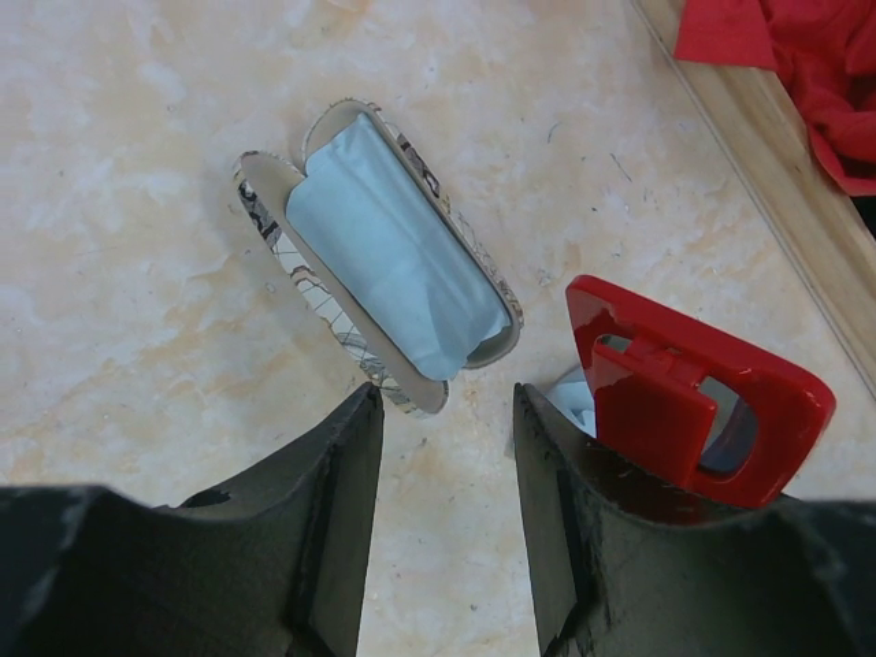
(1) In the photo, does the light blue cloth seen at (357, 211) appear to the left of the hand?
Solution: yep
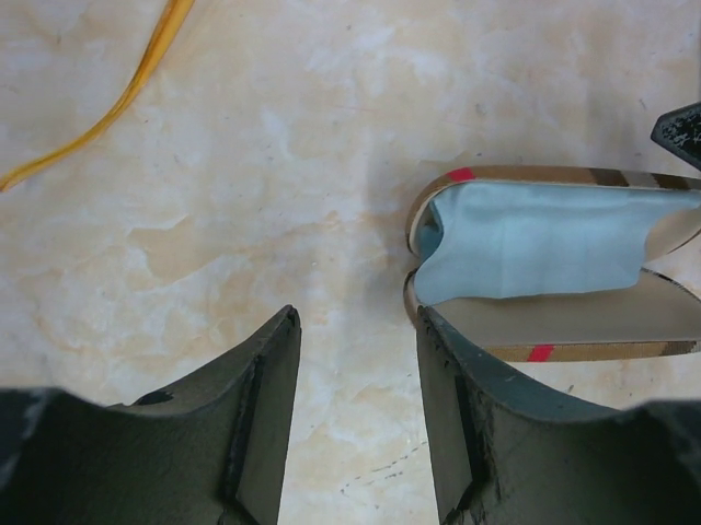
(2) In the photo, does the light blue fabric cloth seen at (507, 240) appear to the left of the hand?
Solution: nope
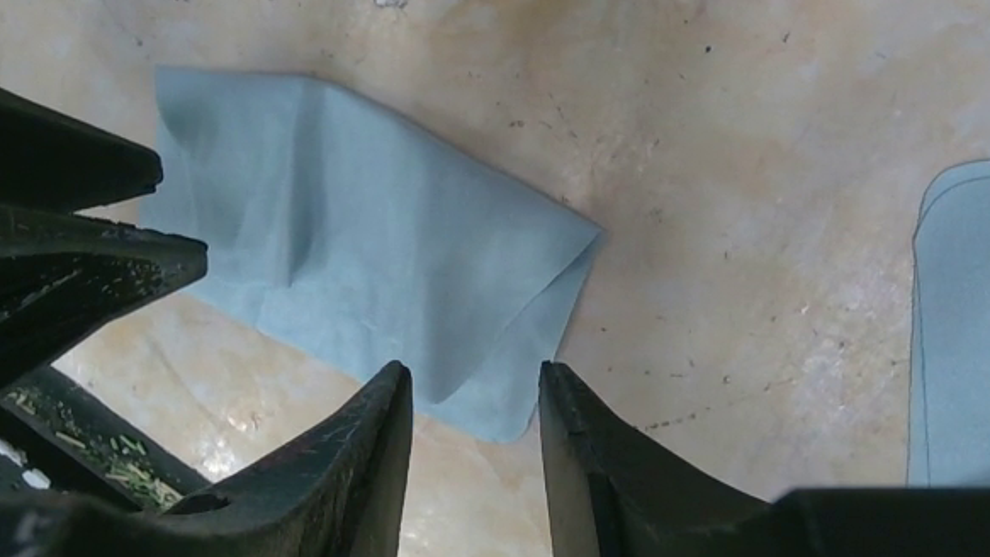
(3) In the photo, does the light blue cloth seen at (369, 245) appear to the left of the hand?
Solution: yep
